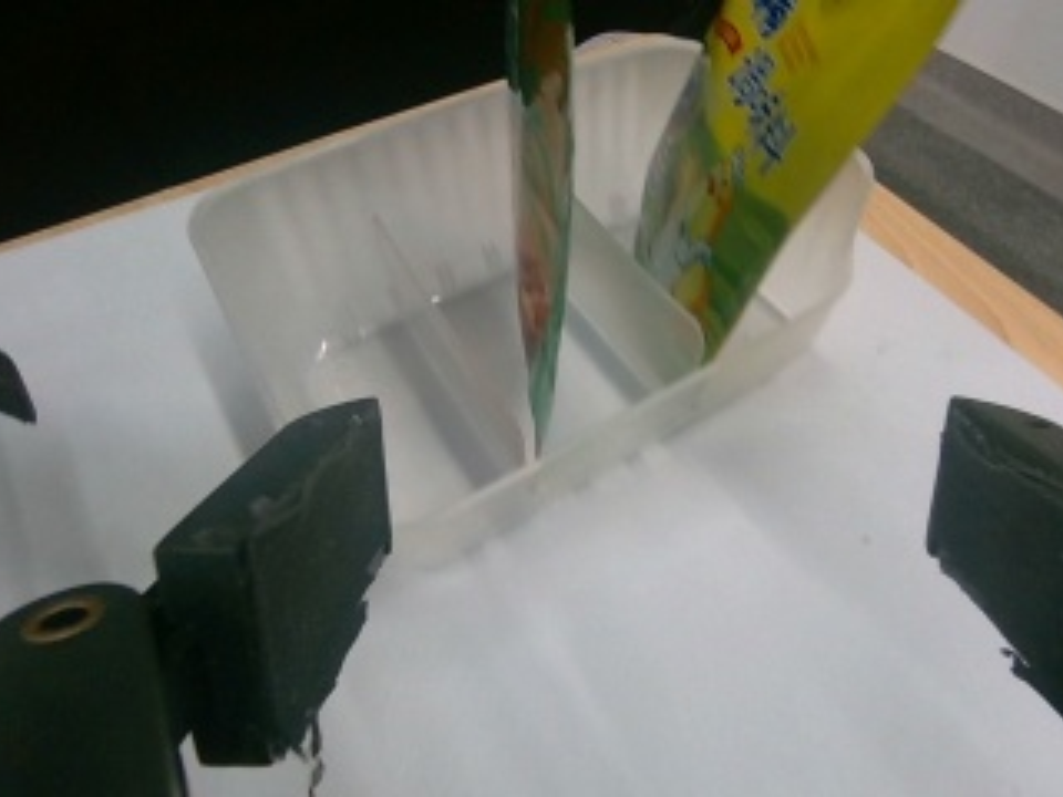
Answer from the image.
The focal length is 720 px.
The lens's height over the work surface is 25.8 cm.
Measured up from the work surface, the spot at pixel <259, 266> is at 6.1 cm.
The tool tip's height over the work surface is 16.3 cm.
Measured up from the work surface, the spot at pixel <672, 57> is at 8.3 cm.
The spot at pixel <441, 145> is 7.8 cm above the work surface.
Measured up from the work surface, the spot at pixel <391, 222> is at 5.3 cm.
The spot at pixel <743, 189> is 10.6 cm above the work surface.
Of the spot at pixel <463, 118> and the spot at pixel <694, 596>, the spot at pixel <463, 118> is higher.
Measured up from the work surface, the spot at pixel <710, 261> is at 7.8 cm.
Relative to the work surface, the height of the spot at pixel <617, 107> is 6.4 cm.
